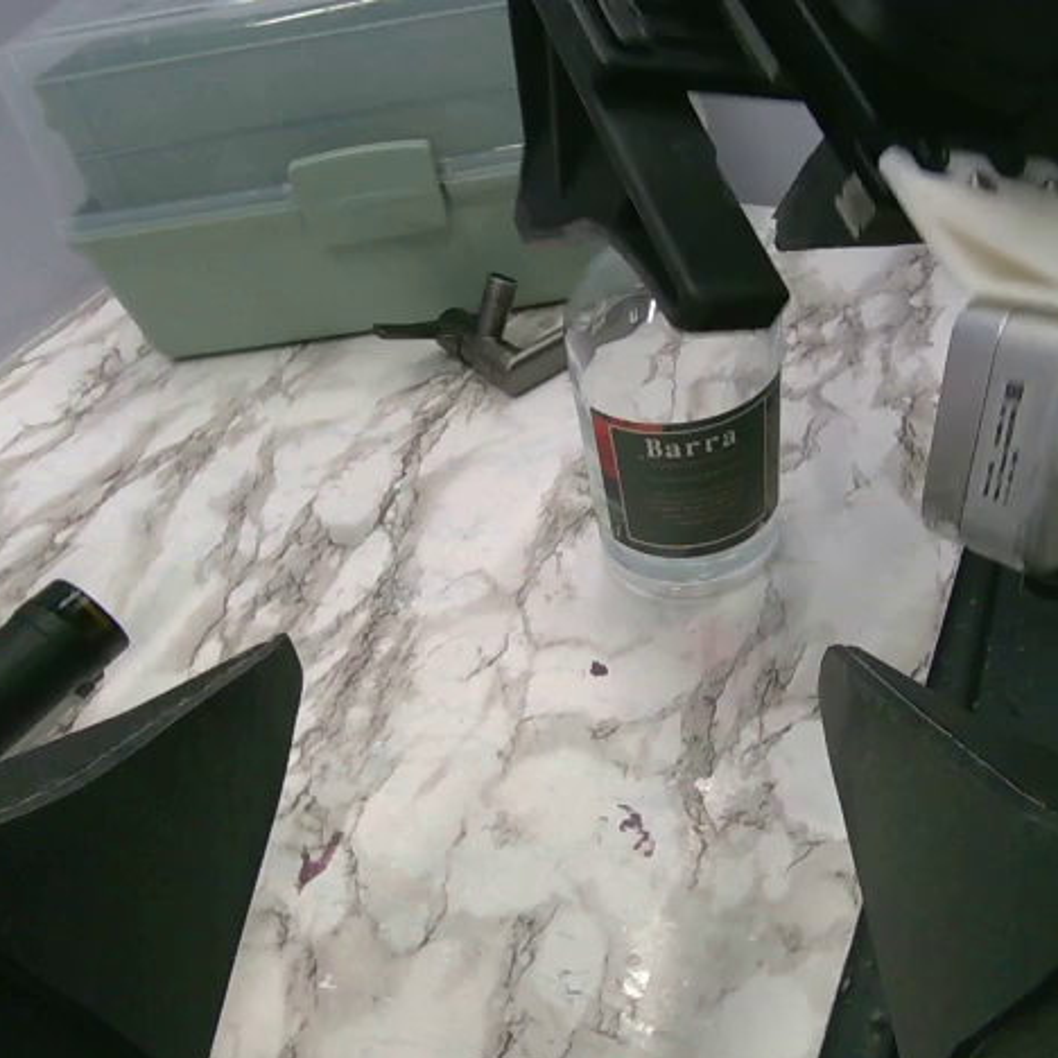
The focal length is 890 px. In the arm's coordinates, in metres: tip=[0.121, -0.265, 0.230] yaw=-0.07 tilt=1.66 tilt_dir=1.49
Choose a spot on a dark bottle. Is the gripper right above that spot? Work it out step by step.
Dark bottle: at (59, 638)
Where the gripper would land: (662, 1055)
Error right in the picture ≈ -0.159 m
Error up in the picture ≈ 0.072 m
Picture right, in the arm's axes = (cos(yaw), sin(yaw)) = (cos(-0.07), sin(-0.07)) = (0.998, -0.070)
Picture up, in the arm's axes = (-sin(yaw), cos(yaw)) = (0.070, 0.998)
Move = error right * picture right + error up * picture up = -0.159 * (0.998, -0.070) + 0.072 * (0.070, 0.998) = (-0.154, 0.083) m
Goal = tip + move = (0.121, -0.265) + (-0.154, 0.083) = (-0.033, -0.182) m
Distance to move = sqrt((-0.154)^2 + 0.083^2) = 0.175 m
Lined up (within 0.02 m)? 0.175 >= 0.02, so no
